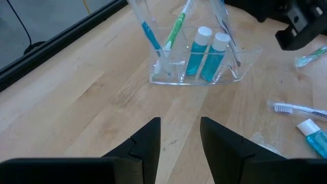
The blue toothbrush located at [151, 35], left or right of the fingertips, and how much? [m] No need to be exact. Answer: It's 0.03 m to the left.
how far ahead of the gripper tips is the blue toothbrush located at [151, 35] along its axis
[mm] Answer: About 144 mm along the axis.
